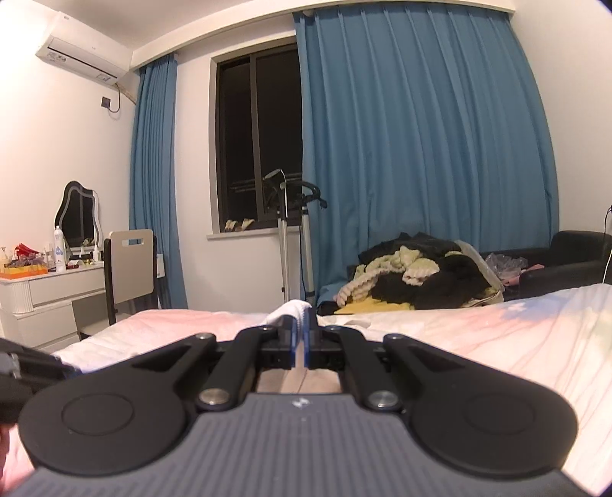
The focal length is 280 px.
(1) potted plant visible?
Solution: No.
(2) Report the depth value at the spot at pixel (502, 298). Measure in meters. Digits only.
Solution: 1.00
(3) Identify whichever of the spot at pixel (280, 279) and the metal stand lies farther from the camera.
Solution: spot at pixel (280, 279)
(4) the chair at pixel (130, 263) further than 0.9 m from cam
Solution: Yes.
(5) Does the spot at pixel (447, 27) lie beyond 2.5 m of the camera?
Solution: No.
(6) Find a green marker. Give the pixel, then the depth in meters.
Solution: Not visible.
